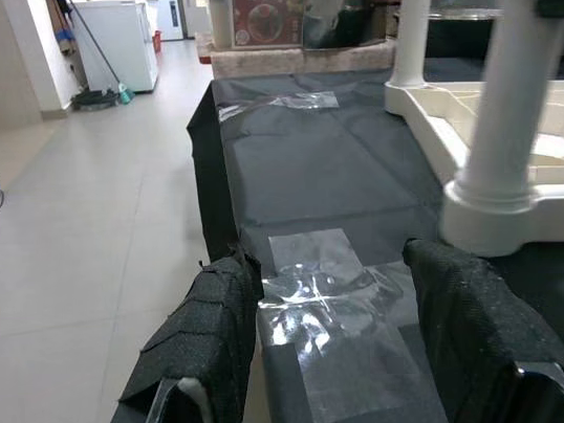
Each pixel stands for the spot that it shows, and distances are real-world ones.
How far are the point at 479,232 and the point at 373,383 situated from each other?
129 mm

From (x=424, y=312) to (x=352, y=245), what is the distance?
188mm

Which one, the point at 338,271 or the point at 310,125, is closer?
the point at 338,271

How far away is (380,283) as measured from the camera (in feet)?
0.800

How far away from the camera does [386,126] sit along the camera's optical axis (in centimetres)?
49.9

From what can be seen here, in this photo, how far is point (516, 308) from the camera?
67 mm

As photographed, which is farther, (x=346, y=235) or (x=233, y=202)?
(x=233, y=202)

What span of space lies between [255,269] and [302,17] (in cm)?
112.0

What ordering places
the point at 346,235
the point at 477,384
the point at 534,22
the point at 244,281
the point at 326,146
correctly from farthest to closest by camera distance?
the point at 326,146
the point at 346,235
the point at 534,22
the point at 244,281
the point at 477,384

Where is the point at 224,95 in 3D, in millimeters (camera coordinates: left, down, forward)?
(89, -181, 679)

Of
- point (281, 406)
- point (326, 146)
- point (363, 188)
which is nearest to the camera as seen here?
point (281, 406)

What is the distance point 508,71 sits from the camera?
0.734ft

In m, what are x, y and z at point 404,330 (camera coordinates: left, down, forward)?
(-0.061, 0.060, 0.209)

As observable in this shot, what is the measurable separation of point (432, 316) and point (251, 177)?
313 mm

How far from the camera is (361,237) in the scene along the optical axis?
289 millimetres

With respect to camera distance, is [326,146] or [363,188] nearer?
[363,188]

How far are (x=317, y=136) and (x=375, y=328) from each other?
0.301m

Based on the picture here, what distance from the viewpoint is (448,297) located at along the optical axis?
7.7 cm

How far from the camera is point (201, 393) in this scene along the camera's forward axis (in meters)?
0.062

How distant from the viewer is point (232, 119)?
556 mm

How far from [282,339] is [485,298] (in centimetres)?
15.3

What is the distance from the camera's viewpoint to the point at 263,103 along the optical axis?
60.3 centimetres

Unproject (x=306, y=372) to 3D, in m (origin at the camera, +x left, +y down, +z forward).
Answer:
(-0.011, 0.073, 0.190)
